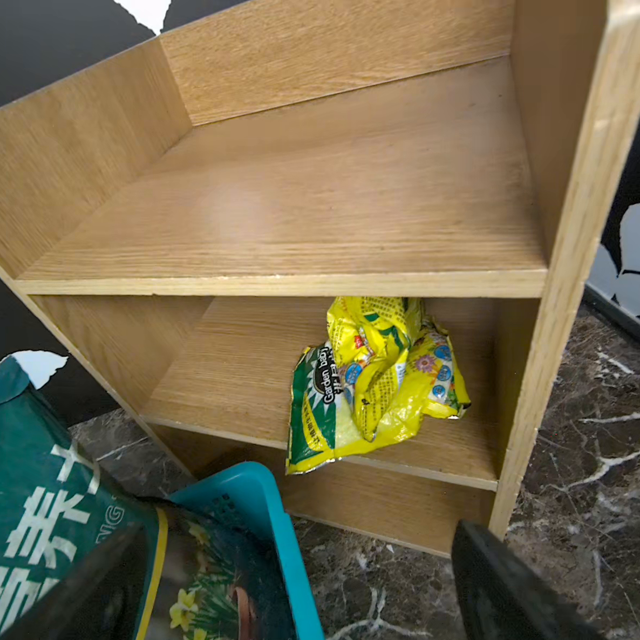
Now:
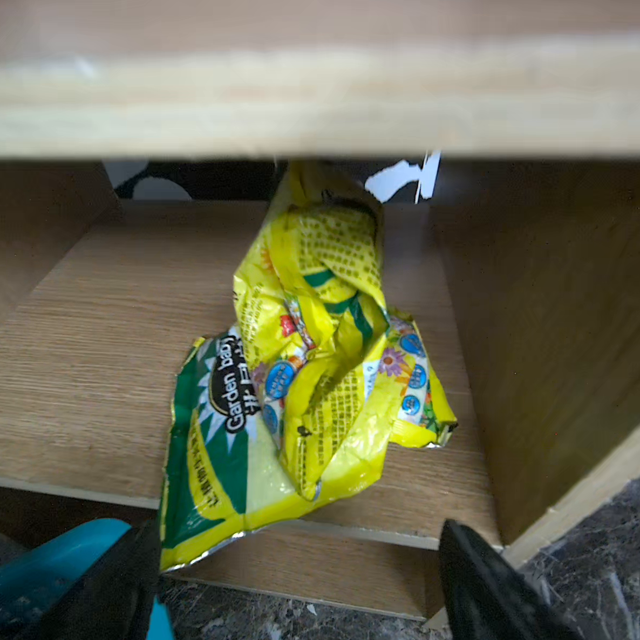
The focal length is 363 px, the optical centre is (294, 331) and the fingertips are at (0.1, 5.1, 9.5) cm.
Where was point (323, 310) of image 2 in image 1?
[377, 333]
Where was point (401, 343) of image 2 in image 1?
[435, 351]
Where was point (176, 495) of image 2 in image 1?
[296, 437]
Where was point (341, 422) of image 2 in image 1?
[385, 397]
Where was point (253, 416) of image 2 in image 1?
[339, 395]
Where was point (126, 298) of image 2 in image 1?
[259, 320]
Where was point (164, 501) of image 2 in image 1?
[290, 440]
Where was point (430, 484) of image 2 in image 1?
[454, 443]
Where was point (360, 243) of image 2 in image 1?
[393, 298]
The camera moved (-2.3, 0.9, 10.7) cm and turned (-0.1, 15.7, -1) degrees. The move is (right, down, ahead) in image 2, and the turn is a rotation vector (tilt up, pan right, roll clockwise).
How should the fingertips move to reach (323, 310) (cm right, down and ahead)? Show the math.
Match in image 1: (377, 333)
Lens distortion: small
Without the rotation = (377, 333) rotated by (0.1, -15.7, 1) degrees = (276, 333)
Parallax in x = 276 − 323 = -47 px
Pixels from centre = 276 − 294 = -18 px
Depth = (focal length × move right − pixels from centre × move ahead) ÷ parallax = (363 × (-2.3) − (-18) × 10.7) ÷ (-47) = (-834.9 − (-192.6)) ÷ (-47) = -642.3 ÷ (-47) = 13.7 cm
Right of the camera = (x − centre x) × depth ÷ focal length = (323 − 294) × 13.7 ÷ 363 = 1.1 cm
Down from the camera = (y − centre y) × depth ÷ focal length = (310 − 331) × 13.7 ÷ 363 = -0.8 cm
From the fingertips = (right, down, depth) − fingertips = (1.1, -0.8, 13.7) − (0.1, 5.1, 9.5) = (1.0, -5.9, 4.2) cm
Is that point where the fingertips would close? no
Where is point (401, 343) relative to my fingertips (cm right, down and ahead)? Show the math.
Match in image 1: (435, 351)
Lens distortion: small
Without the rotation = (435, 351) rotated by (0.1, -15.7, 1) degrees = (329, 351)
Parallax in x = 329 − 401 = -72 px
Pixels from centre = 329 − 294 = 35 px
Depth = (focal length × move right − pixels from centre × move ahead) ÷ parallax = (363 × (-2.3) − 35 × 10.7) ÷ (-72) = (-834.9 − 374.5) ÷ (-72) = -1209.4 ÷ (-72) = 16.8 cm
Right of the camera = (x − centre x) × depth ÷ focal length = (401 − 294) × 16.8 ÷ 363 = 5.0 cm
Down from the camera = (y − centre y) × depth ÷ focal length = (343 − 331) × 16.8 ÷ 363 = 0.6 cm
From the fingertips = (right, down, depth) − fingertips = (5.0, 0.6, 16.8) − (0.1, 5.1, 9.5) = (4.9, -4.5, 7.3) cm
Is that point where the fingertips would close? no
